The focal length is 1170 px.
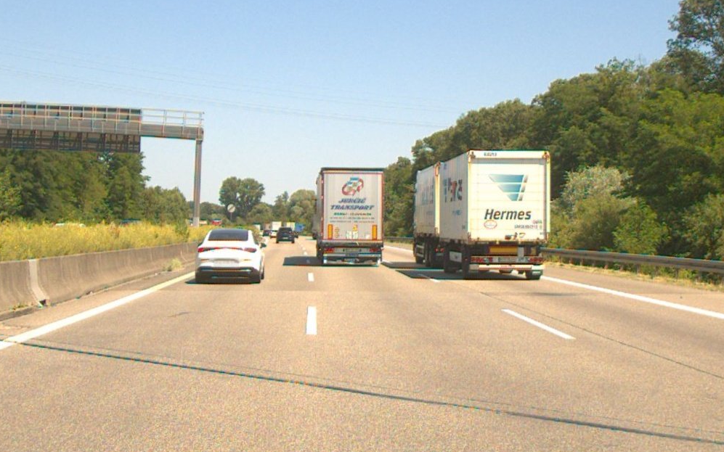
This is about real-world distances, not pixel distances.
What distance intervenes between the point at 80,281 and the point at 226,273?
503cm

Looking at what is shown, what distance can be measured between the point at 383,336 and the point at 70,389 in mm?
6320

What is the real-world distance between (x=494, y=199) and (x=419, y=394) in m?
24.7

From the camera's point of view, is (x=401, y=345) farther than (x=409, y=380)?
Yes

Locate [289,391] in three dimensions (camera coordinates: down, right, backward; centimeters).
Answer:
(145, -67, -1075)

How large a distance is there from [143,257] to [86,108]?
40.0 metres

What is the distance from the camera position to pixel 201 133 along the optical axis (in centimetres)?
7451

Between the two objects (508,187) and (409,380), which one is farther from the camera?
(508,187)

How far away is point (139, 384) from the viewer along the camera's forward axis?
1111 cm

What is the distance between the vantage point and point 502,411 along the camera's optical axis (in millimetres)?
9789

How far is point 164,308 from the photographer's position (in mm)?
21166

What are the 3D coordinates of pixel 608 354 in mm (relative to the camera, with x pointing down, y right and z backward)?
(1499, 3013, -14432)

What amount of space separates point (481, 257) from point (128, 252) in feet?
34.6

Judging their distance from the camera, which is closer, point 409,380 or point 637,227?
point 409,380

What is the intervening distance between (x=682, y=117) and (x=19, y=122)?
141 ft

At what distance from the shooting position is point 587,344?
51.6 ft

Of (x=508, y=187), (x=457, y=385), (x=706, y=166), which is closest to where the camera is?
(x=457, y=385)

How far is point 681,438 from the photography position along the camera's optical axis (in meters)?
8.69

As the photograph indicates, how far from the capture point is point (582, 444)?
27.4 ft

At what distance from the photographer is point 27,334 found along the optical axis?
16.0 meters

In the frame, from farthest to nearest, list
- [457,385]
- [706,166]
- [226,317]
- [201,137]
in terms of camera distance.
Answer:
[201,137]
[706,166]
[226,317]
[457,385]

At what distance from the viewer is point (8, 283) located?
2025cm

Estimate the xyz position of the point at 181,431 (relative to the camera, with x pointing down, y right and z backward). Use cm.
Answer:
(147, -135, -876)
